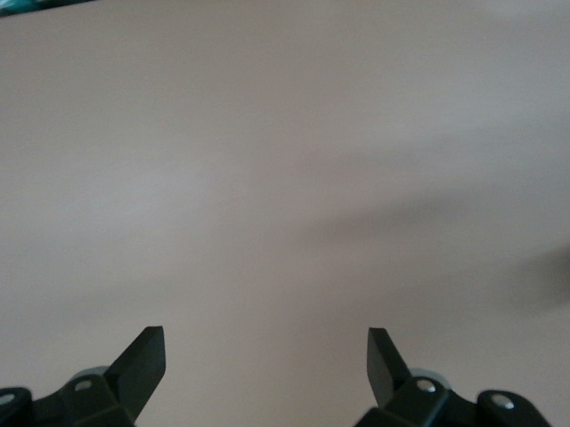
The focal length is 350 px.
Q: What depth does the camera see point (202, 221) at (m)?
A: about 0.449 metres
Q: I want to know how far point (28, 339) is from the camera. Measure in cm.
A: about 46.0 centimetres
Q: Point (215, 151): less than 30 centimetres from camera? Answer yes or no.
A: no
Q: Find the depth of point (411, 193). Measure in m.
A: about 0.453 metres
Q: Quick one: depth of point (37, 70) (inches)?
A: about 16.6 inches
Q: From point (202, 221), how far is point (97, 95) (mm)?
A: about 203 millimetres
